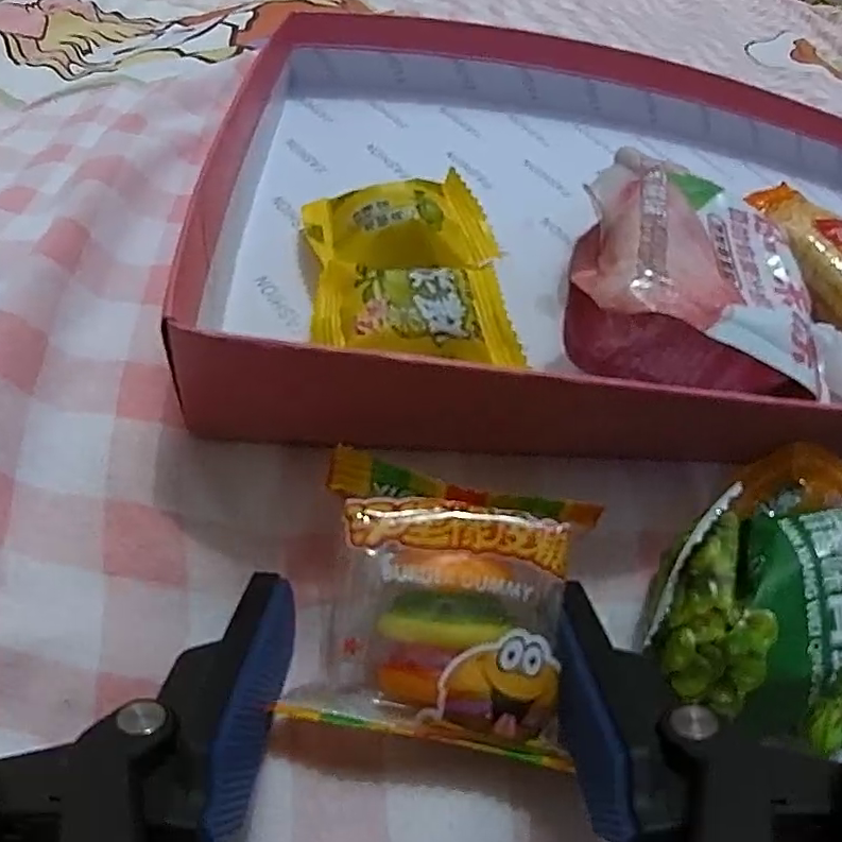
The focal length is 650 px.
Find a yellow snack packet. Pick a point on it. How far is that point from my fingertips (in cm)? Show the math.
Where the fingertips would meet: pixel (410, 599), depth ≈ 13.1 cm
Yellow snack packet: pixel (406, 223), depth ≈ 15.1 cm
Forward = object depth − fingertip depth = 15.1 − 13.1 = 2.0 cm
Right of the fingertips ≈ -0.1 cm
Down from the fingertips ≈ -8.4 cm
Total distance = √(forward² + right² + down²) = √(2.0² + (-0.1)² + (-8.4)²) = 8.6 cm
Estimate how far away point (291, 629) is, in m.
0.109
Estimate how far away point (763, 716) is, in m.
0.091
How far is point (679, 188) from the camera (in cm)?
14.9
